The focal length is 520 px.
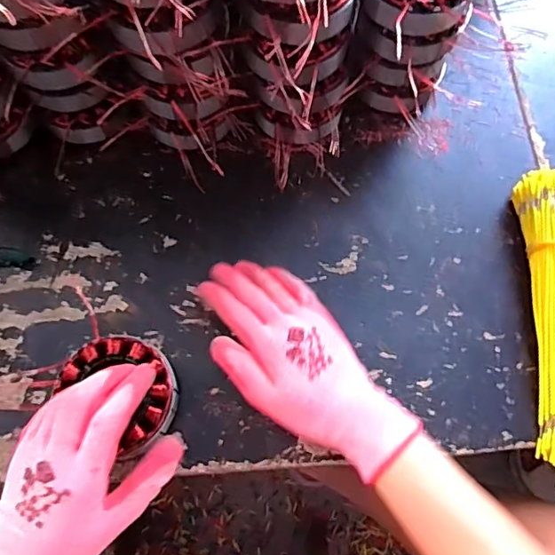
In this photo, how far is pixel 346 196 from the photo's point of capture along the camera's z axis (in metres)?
0.487

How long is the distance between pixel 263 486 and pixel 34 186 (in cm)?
65.9

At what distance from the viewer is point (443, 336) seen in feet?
1.455

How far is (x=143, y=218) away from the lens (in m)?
0.473

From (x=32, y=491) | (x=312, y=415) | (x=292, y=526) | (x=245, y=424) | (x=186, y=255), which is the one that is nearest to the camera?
(x=32, y=491)

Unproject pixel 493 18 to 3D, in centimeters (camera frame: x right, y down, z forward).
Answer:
(23.3, -28.1, 56.3)

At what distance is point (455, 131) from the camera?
20.01 inches

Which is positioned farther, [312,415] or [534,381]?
[534,381]

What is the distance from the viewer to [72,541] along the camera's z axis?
325 mm

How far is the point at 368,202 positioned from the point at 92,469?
1.055ft

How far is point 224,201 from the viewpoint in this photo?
0.477 metres

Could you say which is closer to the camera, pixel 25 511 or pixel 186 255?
pixel 25 511

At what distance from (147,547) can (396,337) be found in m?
0.675

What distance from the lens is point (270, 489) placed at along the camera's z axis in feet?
3.000

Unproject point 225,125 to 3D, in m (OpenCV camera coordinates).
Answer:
(-0.050, -0.145, 0.490)

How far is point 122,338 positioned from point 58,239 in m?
0.130

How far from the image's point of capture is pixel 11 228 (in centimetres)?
46.4

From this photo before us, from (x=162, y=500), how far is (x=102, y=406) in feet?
2.145

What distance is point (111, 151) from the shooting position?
494 millimetres

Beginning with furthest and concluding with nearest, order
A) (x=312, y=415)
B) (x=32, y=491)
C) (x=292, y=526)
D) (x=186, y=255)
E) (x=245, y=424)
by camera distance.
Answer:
(x=292, y=526), (x=186, y=255), (x=245, y=424), (x=312, y=415), (x=32, y=491)

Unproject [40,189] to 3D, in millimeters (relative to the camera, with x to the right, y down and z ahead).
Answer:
(-222, -82, 478)

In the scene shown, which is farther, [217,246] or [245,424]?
[217,246]

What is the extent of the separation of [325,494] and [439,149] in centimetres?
65.4
